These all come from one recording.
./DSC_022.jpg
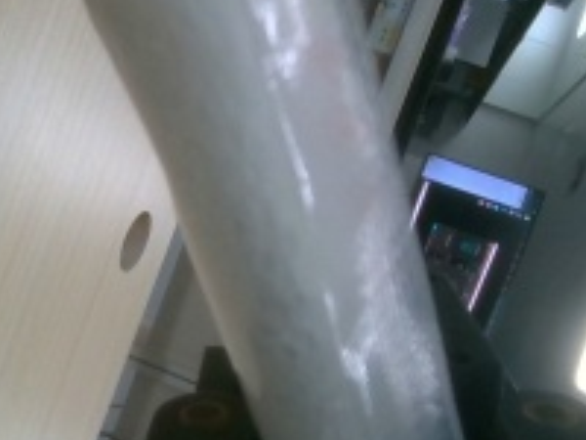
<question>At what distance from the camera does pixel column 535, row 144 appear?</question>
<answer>From the lens, pixel column 535, row 144 is about 4.41 m away.</answer>
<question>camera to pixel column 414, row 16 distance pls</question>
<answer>Looking through the camera, pixel column 414, row 16 is about 1.73 m away.</answer>
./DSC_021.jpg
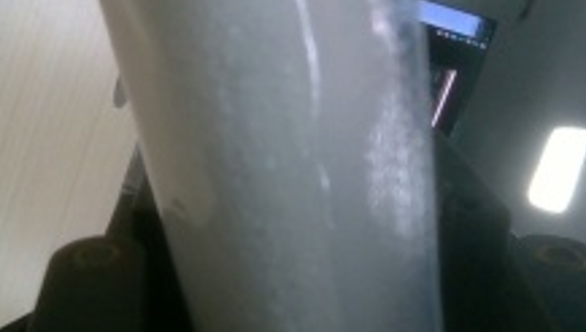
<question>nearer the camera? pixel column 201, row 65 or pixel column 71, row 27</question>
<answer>When pixel column 201, row 65 and pixel column 71, row 27 are compared by distance to the camera, the closer is pixel column 201, row 65.</answer>
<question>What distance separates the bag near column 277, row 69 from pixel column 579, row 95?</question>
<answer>The real-world distance between the bag near column 277, row 69 and pixel column 579, row 95 is approximately 3.86 m.</answer>
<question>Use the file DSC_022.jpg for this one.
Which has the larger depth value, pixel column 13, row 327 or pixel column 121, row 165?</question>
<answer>As for pixel column 13, row 327 and pixel column 121, row 165, the farther away is pixel column 121, row 165.</answer>
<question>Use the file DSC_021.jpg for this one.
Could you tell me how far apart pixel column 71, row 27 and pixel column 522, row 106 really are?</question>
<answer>The estimated distance from pixel column 522, row 106 to pixel column 71, row 27 is 4.00 m.</answer>
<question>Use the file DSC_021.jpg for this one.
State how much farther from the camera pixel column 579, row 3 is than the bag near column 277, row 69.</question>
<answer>Depth-wise, pixel column 579, row 3 exceeds the bag near column 277, row 69 by 3.66 m.</answer>
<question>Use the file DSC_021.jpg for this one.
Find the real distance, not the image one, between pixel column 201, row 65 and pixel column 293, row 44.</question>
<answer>A straight line from pixel column 201, row 65 to pixel column 293, row 44 would be 0.01 m long.</answer>
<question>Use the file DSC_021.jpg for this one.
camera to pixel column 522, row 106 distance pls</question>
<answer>The distance from the camera to pixel column 522, row 106 is 3.98 m.</answer>
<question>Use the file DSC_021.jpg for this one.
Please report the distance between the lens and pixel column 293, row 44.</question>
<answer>Pixel column 293, row 44 has a depth from the camera of 0.06 m.</answer>
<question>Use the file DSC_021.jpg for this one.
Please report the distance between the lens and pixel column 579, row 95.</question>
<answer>From the look of it, pixel column 579, row 95 is 3.53 m from the camera.</answer>
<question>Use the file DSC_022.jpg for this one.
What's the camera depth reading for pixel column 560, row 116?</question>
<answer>The estimated depth of pixel column 560, row 116 from the camera is 4.38 m.</answer>
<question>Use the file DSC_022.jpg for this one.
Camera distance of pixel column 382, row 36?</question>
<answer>The distance from the camera to pixel column 382, row 36 comes out to 1.79 m.</answer>
